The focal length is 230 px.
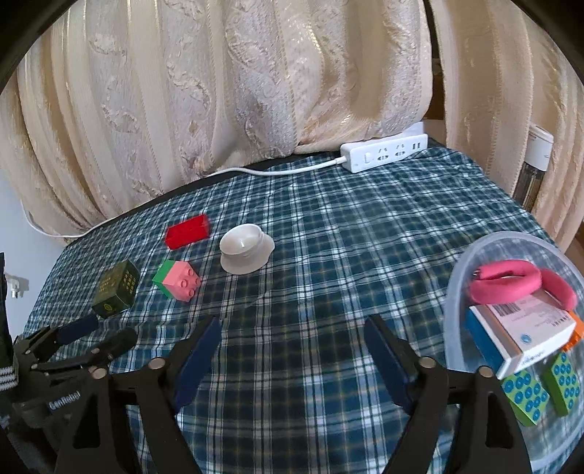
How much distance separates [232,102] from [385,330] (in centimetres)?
36.4

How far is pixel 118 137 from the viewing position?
0.32 m

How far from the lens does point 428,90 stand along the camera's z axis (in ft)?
0.81

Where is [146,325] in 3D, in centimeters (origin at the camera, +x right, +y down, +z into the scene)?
(-16.5, 7.7, 20.7)

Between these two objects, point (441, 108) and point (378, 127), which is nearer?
point (378, 127)

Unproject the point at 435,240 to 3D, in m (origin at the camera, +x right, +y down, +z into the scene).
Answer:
(0.152, -0.018, 0.207)

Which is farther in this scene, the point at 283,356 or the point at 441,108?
the point at 441,108

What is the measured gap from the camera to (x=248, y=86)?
259 millimetres

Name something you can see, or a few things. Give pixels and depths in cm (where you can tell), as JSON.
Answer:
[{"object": "clear bowl", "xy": [457, 291]}, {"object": "pink ring", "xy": [508, 284]}, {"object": "white power strip", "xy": [383, 156], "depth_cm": 33.3}, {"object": "medicine box", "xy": [526, 335]}, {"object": "orange brick", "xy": [575, 332]}, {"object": "white-capped bottle", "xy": [536, 164]}]

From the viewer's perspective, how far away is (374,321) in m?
0.10

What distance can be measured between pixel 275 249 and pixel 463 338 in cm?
20.7

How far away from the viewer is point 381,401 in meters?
0.12

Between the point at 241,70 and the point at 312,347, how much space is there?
0.36 metres

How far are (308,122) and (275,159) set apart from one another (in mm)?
100

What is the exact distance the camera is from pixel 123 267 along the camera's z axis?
0.24 m

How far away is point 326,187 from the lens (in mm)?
321

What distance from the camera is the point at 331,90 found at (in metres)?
0.34

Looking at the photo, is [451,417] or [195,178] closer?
[451,417]
